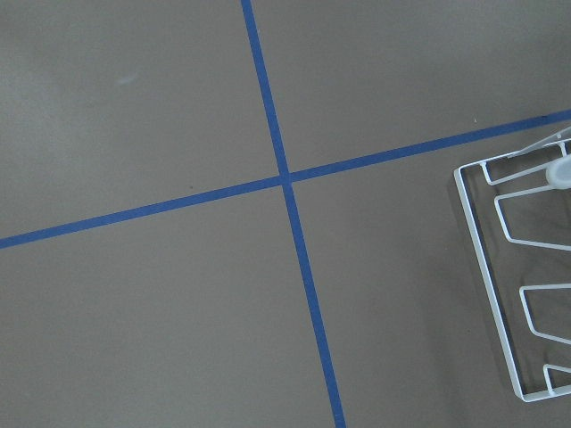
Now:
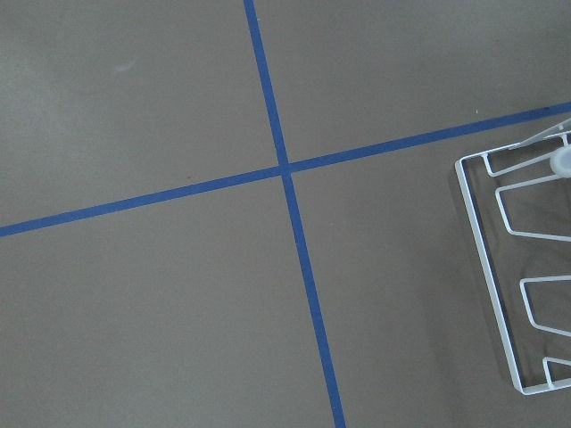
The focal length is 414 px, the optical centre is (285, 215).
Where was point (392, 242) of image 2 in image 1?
[392, 250]
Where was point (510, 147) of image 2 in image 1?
[509, 155]
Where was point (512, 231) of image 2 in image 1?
[511, 239]
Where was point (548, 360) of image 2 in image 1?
[548, 367]
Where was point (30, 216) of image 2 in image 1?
[35, 227]
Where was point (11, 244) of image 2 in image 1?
[16, 255]
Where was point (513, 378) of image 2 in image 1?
[514, 385]
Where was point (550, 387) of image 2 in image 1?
[551, 394]
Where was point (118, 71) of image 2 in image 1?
[120, 83]
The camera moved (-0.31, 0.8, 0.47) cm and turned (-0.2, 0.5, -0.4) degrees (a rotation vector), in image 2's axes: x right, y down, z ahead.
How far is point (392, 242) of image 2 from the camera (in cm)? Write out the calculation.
Same point in image 1: (392, 250)
Lens distortion: small
Without the rotation = (392, 250) rotated by (0.2, -0.5, 0.4) degrees = (388, 249)
Shift in y = 249 - 242 = 7 px, too small to triangulate
Depth: about 41.1 cm
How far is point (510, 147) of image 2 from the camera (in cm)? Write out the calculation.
Same point in image 1: (509, 155)
Lens distortion: small
Without the rotation = (509, 155) rotated by (0.2, -0.5, 0.4) degrees = (505, 155)
Shift in y = 155 - 147 = 8 px, too small to triangulate
Depth: about 40.4 cm
